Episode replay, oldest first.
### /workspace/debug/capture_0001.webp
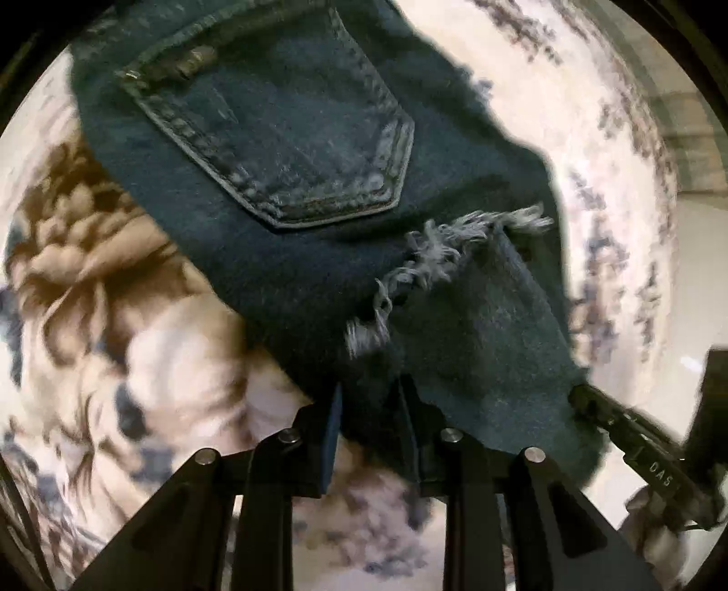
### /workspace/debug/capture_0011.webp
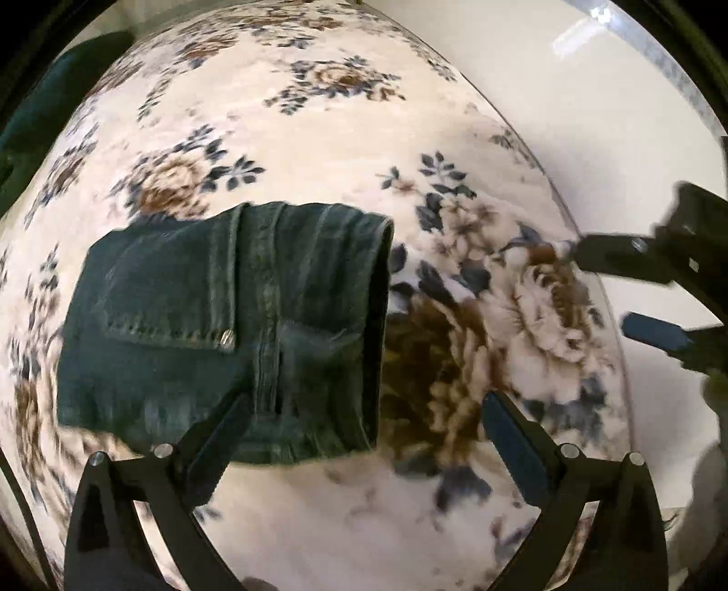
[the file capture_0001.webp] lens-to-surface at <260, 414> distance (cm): 12.8
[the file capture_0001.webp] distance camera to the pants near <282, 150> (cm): 10.6
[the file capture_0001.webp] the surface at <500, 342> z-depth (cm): 12.4
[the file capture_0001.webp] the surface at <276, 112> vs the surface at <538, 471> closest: surface at <538, 471>
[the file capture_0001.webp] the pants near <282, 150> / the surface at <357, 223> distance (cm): 4.8
